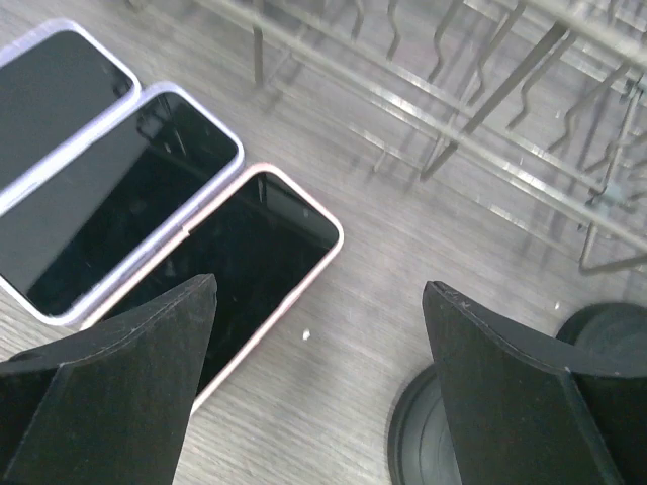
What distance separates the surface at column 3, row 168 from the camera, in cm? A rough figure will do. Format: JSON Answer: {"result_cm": 22}
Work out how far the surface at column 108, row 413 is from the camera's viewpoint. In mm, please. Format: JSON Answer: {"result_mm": 77}
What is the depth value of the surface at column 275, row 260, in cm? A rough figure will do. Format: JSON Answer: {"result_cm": 23}
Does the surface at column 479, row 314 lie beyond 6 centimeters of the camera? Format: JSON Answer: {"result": true}
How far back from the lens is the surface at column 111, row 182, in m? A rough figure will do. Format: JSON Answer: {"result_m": 0.23}
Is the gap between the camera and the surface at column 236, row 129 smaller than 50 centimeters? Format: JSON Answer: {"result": true}
